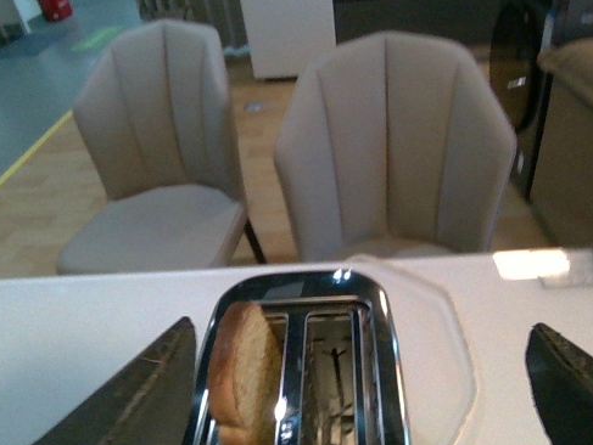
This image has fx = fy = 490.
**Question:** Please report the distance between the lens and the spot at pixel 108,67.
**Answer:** 53.8 in

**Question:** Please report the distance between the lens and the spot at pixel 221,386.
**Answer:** 12.1 in

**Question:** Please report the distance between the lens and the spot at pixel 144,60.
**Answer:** 53.6 in

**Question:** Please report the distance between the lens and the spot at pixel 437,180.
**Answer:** 42.6 in

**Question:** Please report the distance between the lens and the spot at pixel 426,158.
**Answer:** 41.9 in

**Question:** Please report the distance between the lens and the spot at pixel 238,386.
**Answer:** 12.4 in

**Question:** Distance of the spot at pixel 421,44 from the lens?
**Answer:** 39.6 in

